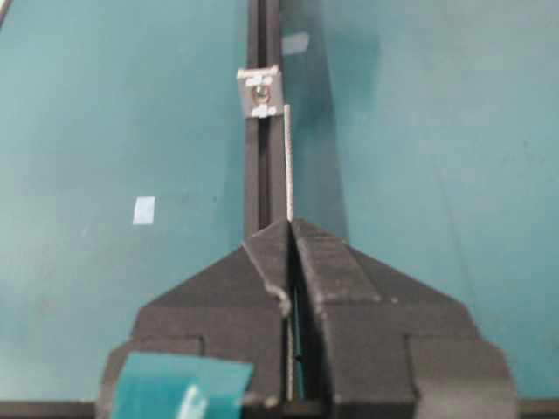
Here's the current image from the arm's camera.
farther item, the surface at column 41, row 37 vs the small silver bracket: surface at column 41, row 37
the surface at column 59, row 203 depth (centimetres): 31.1
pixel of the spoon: Spoon not found.
